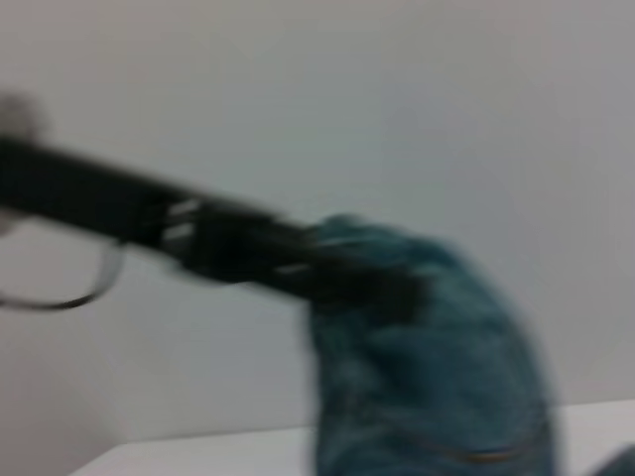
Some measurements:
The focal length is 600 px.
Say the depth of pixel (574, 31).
372mm

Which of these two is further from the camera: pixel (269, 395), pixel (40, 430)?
pixel (40, 430)

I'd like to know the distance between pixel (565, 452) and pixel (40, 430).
726mm

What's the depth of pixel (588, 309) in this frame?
434mm

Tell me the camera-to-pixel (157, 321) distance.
691mm

